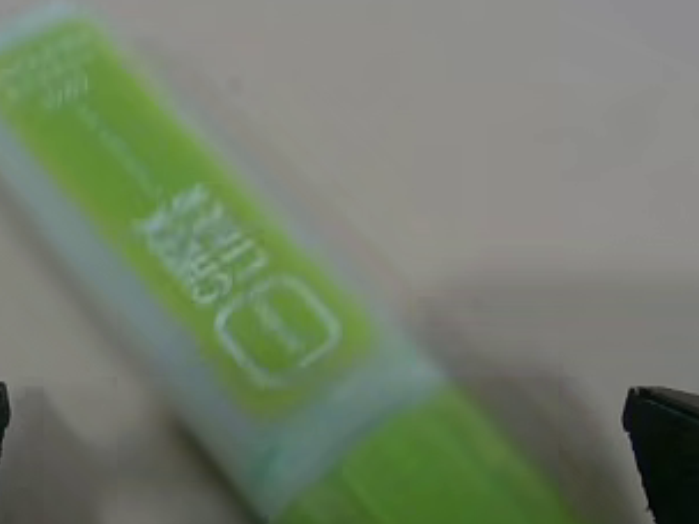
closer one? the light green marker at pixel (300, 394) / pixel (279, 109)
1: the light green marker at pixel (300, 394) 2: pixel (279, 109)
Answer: 1: the light green marker at pixel (300, 394)
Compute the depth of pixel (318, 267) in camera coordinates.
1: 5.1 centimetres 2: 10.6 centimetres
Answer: 2: 10.6 centimetres
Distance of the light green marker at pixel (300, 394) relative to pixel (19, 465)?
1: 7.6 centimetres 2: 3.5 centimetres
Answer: 2: 3.5 centimetres
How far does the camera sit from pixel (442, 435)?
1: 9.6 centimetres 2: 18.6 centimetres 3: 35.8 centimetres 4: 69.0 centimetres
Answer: 1: 9.6 centimetres
